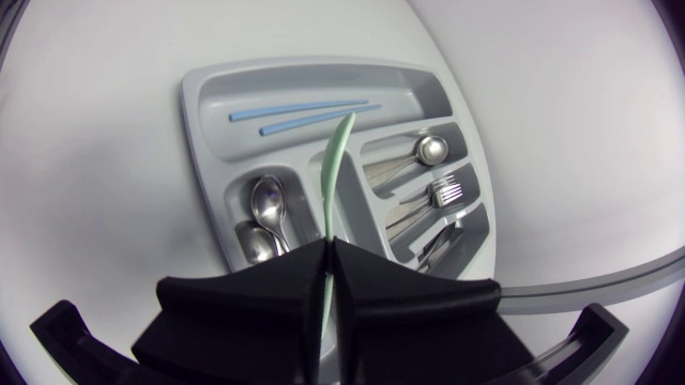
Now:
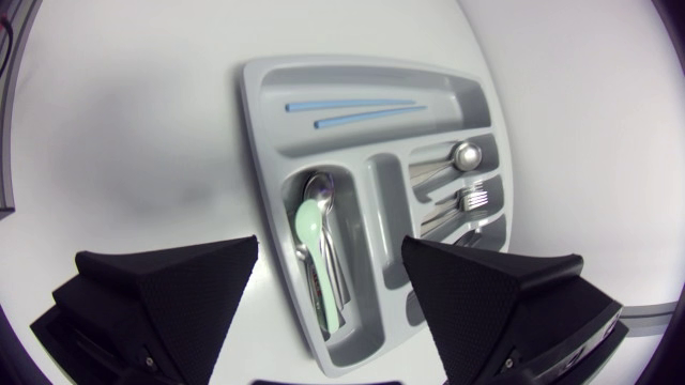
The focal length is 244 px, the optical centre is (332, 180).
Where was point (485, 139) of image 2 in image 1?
[449, 129]
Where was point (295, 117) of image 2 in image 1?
[240, 125]
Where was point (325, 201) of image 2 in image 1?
[276, 207]
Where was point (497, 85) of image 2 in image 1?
[457, 78]
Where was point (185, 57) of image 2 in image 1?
[131, 78]
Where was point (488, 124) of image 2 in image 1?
[449, 113]
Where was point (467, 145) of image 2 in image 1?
[430, 139]
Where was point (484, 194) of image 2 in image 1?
[457, 186]
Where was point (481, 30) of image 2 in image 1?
[434, 27]
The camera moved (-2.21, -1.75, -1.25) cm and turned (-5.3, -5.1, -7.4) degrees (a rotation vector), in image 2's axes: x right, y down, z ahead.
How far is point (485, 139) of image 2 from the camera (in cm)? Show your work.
Same point in image 1: (449, 129)
Lens distortion: too large to triangulate
Depth by eye ≈ 32.5 cm
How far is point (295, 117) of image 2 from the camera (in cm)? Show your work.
Same point in image 1: (240, 125)
Lens distortion: too large to triangulate
Depth by eye ≈ 20.8 cm
